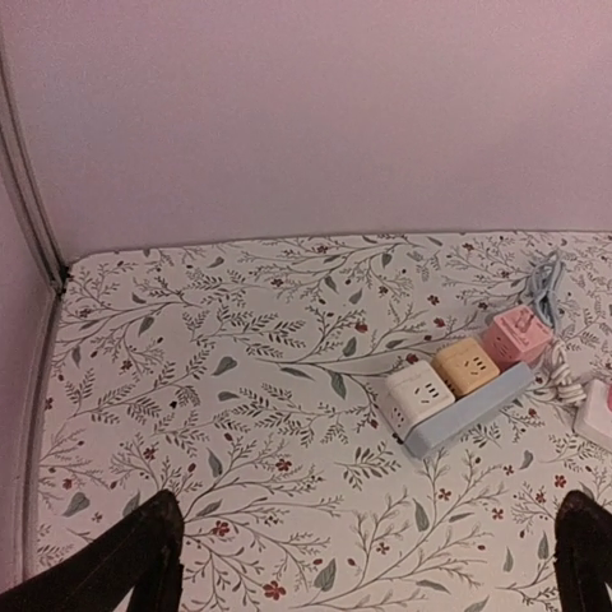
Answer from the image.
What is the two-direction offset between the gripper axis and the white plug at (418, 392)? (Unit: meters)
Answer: Shift 0.049m right and 0.176m down.
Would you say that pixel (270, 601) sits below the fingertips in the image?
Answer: Yes.
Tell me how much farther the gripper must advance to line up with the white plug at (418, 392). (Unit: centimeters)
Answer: Something like 28.7cm.
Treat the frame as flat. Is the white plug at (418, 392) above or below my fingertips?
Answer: In the frame, the white plug at (418, 392) is above the fingertips.
